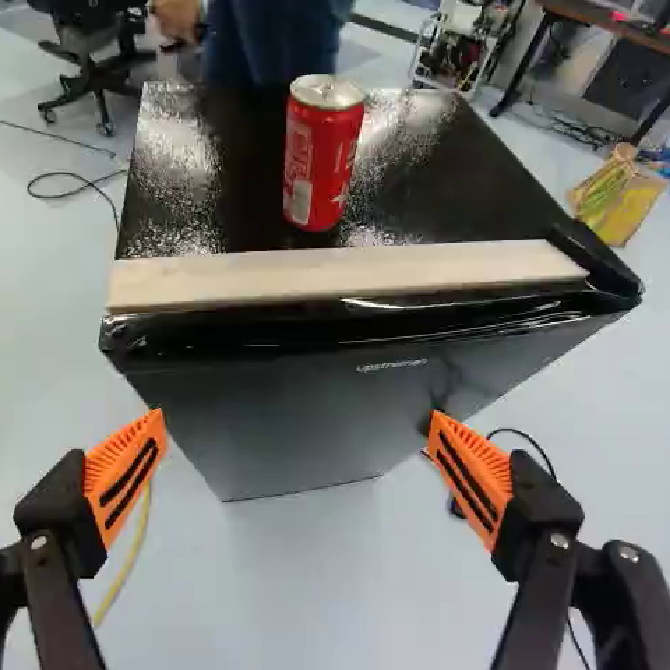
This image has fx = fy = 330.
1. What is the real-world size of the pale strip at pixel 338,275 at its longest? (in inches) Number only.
17
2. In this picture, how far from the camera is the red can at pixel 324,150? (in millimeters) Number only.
249
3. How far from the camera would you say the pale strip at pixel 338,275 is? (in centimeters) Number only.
28
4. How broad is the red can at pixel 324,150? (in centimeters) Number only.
5
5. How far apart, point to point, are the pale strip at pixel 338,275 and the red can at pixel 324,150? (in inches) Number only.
4
